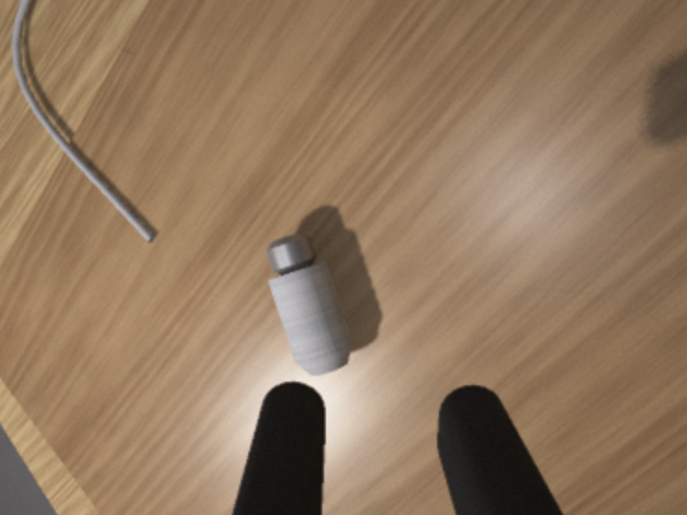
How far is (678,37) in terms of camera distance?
0.171 meters

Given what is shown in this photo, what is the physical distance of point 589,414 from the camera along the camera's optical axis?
0.654 feet

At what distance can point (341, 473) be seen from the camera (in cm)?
24.4

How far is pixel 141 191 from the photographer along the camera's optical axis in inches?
10.45

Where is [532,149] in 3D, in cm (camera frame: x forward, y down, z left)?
(19.3, -3.8, -6.6)

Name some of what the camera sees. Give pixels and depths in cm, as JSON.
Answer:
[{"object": "plug", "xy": [308, 306], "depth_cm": 21.2}]

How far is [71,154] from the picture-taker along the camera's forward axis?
275mm

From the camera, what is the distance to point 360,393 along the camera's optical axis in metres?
0.234

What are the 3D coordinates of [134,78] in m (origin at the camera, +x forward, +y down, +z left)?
(0.258, -0.084, 0.098)

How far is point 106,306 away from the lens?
0.285 m

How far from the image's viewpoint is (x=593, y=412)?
7.83 inches
